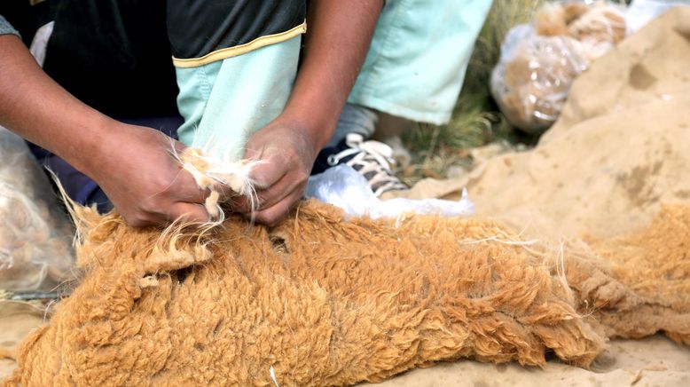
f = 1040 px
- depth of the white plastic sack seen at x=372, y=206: 1.194 m
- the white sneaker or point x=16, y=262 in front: point x=16, y=262
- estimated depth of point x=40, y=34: 1.210 m
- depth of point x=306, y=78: 1.153 m
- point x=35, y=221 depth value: 1.167 m
